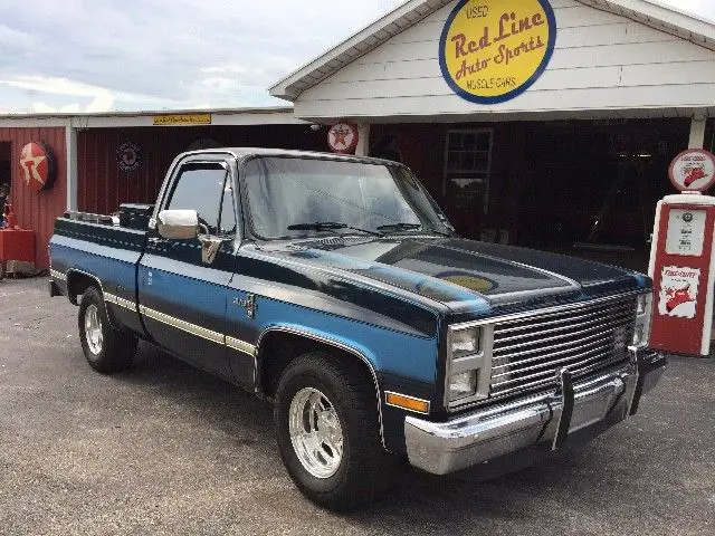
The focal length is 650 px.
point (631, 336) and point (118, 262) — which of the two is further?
point (118, 262)

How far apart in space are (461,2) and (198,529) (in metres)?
6.87

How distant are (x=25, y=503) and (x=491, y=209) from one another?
10.4 m

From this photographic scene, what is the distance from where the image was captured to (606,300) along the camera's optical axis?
348 cm

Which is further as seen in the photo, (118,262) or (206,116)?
(206,116)

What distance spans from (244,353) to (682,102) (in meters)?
5.48

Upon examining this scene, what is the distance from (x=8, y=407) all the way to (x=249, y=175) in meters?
2.60

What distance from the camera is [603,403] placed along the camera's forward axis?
3303 mm

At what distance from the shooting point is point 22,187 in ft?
42.3

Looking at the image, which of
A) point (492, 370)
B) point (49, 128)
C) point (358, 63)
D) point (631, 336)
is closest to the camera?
point (492, 370)

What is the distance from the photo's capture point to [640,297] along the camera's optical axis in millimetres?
3830

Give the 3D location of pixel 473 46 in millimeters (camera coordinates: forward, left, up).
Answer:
(7859, -1391, 2668)

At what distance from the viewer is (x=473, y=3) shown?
25.7 feet

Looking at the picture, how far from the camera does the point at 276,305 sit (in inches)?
136

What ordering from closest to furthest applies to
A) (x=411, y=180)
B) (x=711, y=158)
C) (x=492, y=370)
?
1. (x=492, y=370)
2. (x=411, y=180)
3. (x=711, y=158)

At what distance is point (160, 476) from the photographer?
3.70 m

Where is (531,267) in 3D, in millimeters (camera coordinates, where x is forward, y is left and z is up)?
(3557, -946, 3)

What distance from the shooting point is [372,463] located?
3.07 meters

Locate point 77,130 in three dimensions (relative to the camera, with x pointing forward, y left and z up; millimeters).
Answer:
(12156, 5207, 2567)

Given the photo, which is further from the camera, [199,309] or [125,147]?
[125,147]

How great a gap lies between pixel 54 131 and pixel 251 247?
10291 millimetres

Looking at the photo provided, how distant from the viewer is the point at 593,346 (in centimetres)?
349

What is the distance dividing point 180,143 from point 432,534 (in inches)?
494
